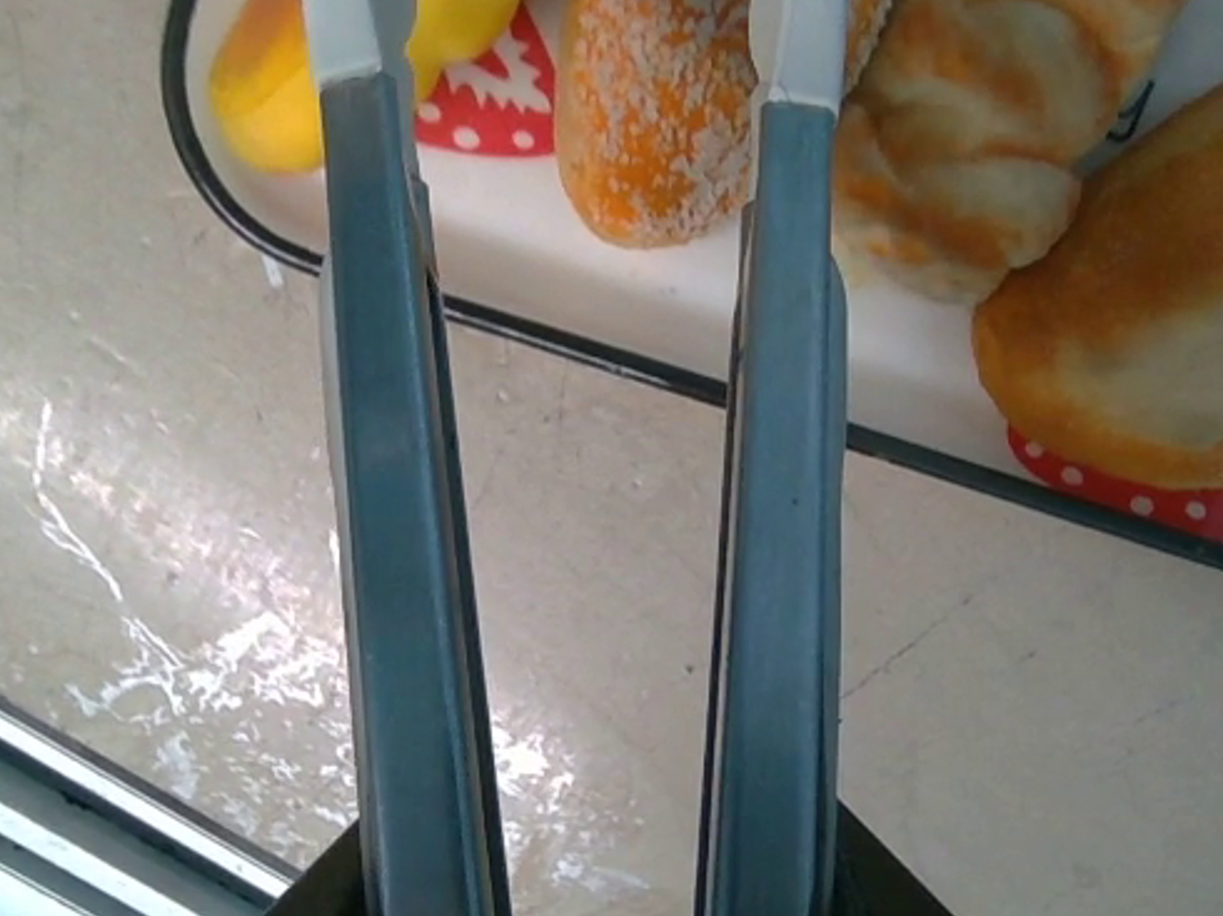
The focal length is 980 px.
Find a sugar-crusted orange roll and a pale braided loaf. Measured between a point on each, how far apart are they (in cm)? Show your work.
Sugar-crusted orange roll: at (665, 118), depth ≈ 19.5 cm
Pale braided loaf: at (989, 118), depth ≈ 20.4 cm
Offset in the image plane ≈ 6.9 cm
Depth offset = 20.4 - 19.5 = 0.9 cm
Straight-line distance = sqrt(offset in the image plane^2 + depth offset^2) = sqrt(6.9^2 + 0.9^2) = 7.0 cm
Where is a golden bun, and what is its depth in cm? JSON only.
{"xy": [1214, 295], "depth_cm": 20.1}
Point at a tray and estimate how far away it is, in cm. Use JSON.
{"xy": [615, 305], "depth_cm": 25.0}
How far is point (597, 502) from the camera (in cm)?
26.5
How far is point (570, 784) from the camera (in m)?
0.282
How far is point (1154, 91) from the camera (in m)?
0.243
